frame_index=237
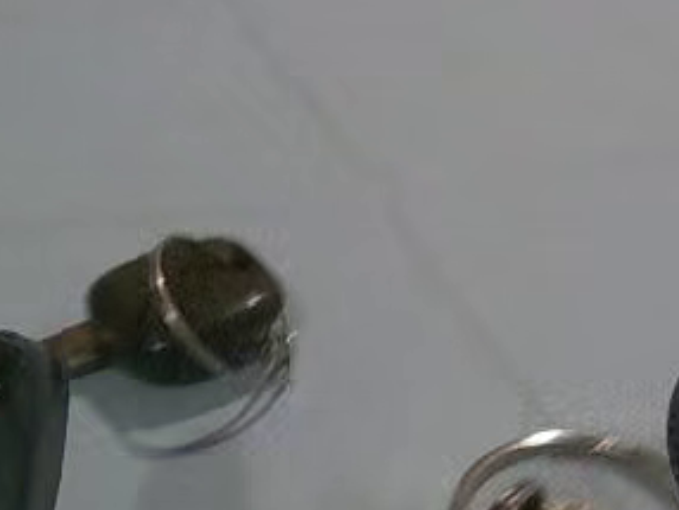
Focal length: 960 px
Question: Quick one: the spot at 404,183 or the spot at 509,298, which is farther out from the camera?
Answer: The spot at 404,183

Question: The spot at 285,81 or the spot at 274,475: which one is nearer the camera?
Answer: The spot at 274,475

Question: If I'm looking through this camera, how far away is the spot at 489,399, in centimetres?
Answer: Around 15.5cm

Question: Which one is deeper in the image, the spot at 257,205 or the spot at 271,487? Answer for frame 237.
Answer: The spot at 257,205

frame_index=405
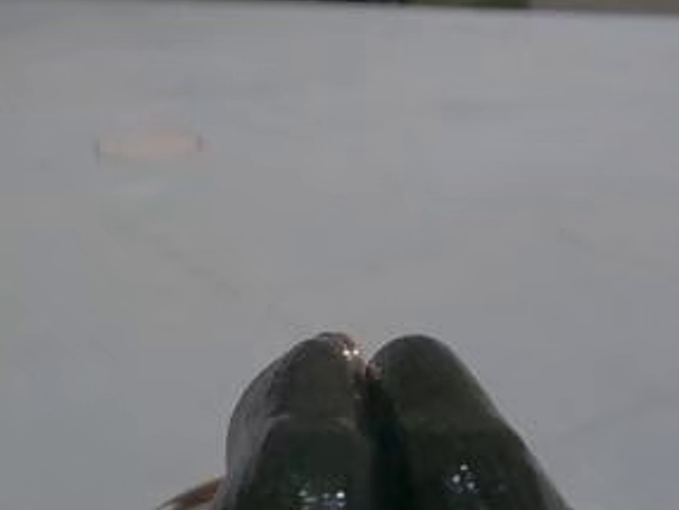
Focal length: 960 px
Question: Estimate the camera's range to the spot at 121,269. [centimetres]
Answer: Around 29.9cm

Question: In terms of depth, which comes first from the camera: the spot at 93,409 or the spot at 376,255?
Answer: The spot at 93,409

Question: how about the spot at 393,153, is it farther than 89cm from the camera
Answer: No

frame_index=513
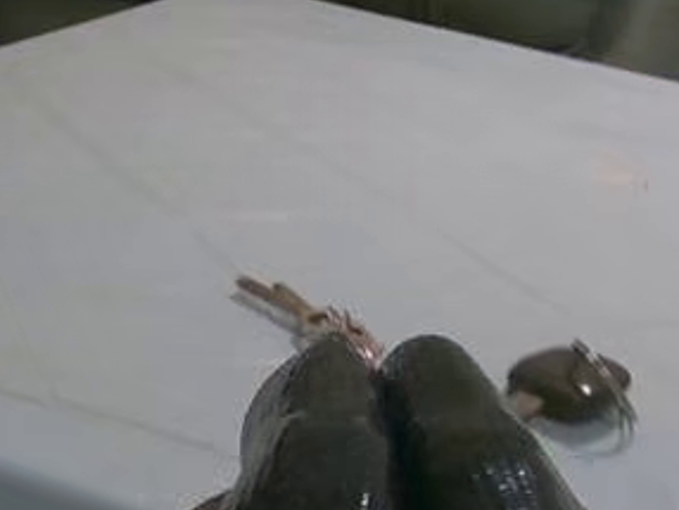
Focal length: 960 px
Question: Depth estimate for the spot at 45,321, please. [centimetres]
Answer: Around 28.0cm

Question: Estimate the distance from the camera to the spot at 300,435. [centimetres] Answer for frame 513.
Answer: Around 7.2cm

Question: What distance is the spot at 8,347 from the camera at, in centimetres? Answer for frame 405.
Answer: Around 25.1cm

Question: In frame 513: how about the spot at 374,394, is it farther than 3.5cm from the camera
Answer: Yes

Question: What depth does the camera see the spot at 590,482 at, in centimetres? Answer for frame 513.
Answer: Around 25.8cm

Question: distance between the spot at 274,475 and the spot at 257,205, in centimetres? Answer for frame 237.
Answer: Around 7.0cm

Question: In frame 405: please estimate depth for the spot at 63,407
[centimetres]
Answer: Around 22.5cm

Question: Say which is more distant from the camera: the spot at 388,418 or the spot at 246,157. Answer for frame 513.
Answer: The spot at 246,157

